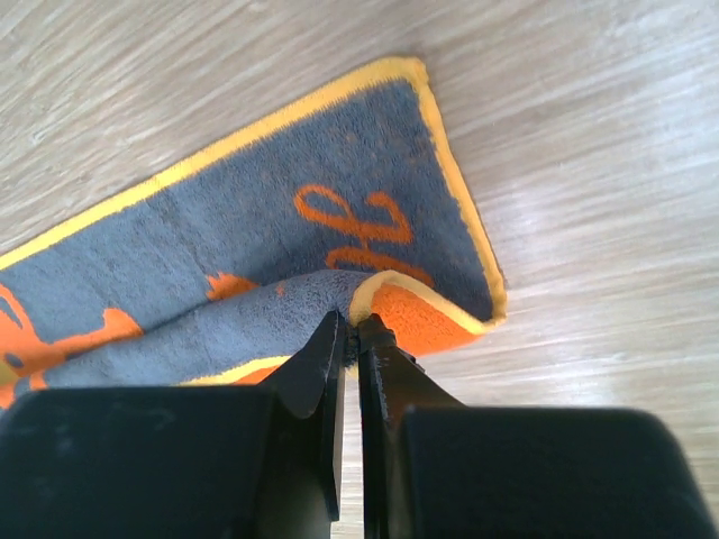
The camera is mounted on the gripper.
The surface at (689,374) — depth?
19.6 cm

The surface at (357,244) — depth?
21.0 cm

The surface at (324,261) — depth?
22.1 cm

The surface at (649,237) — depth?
17.0 cm

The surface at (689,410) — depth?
20.5 cm

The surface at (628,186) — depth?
16.3 cm

